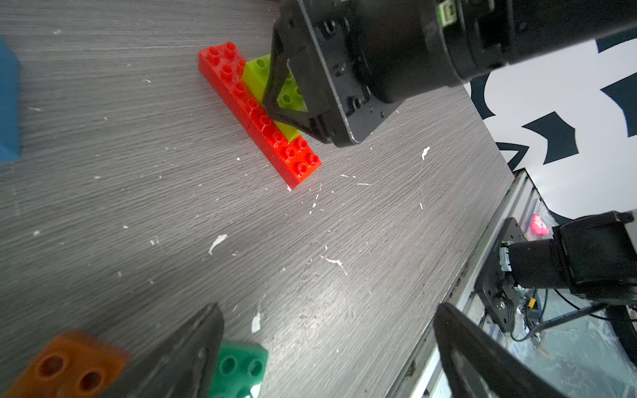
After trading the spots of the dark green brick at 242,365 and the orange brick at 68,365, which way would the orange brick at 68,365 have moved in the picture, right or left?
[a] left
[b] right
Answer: [b] right
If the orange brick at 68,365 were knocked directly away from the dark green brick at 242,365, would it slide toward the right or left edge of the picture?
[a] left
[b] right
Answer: [a] left
